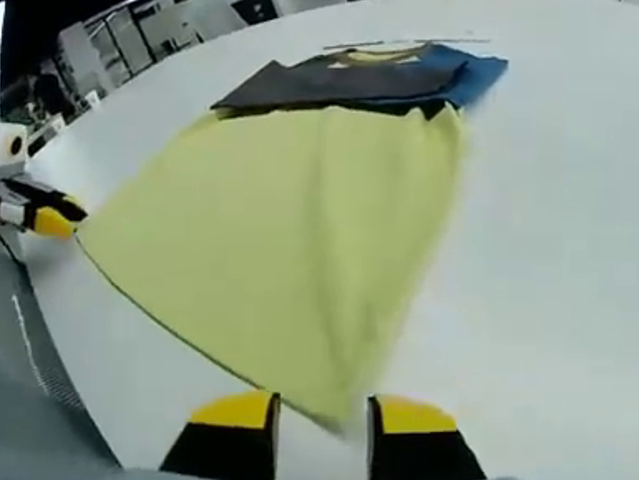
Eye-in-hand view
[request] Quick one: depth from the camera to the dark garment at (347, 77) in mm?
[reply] Approx. 381 millimeters
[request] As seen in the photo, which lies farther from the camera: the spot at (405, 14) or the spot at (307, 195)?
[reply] The spot at (405, 14)
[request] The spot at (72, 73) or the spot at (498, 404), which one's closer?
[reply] The spot at (498, 404)
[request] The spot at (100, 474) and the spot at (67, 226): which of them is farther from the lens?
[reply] The spot at (67, 226)
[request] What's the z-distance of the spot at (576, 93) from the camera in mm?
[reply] Approx. 237 millimeters
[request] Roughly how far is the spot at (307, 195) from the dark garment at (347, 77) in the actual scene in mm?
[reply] Approx. 218 millimeters
